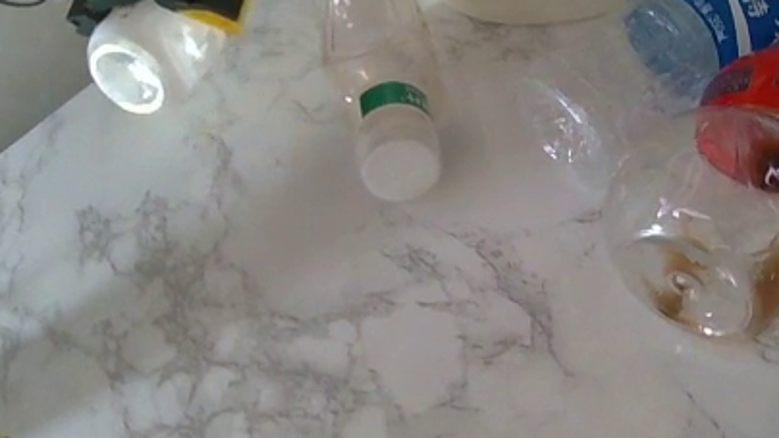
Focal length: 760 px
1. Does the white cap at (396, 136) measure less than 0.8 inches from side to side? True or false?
False.
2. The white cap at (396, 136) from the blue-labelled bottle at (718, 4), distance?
~6 inches.
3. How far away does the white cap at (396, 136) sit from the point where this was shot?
~14 inches.
